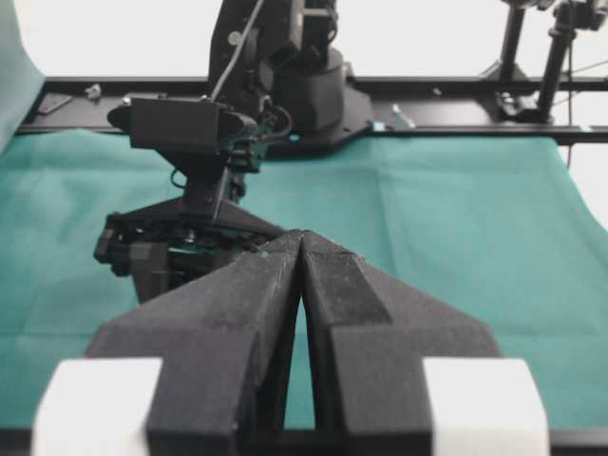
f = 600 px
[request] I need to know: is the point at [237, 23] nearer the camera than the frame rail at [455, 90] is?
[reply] yes
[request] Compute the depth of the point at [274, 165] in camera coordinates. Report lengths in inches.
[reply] 25.8 in
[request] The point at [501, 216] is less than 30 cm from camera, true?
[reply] no
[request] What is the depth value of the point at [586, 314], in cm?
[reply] 49.6 cm
